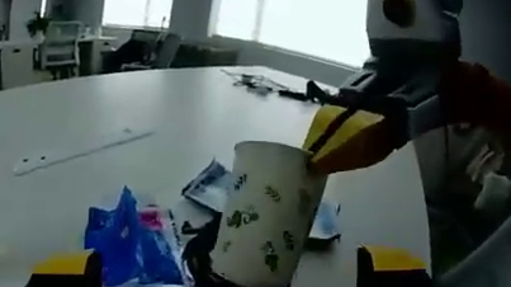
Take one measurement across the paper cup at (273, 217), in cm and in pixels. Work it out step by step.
Real size: about 5.1 cm
Opposite edges: (225, 207), (311, 226)
Size in pixels = sqrt((311 - 225)^2 + (226 - 207)^2) = 88 px
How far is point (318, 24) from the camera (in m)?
2.17
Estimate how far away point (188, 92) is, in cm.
93.2
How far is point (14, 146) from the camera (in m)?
0.40
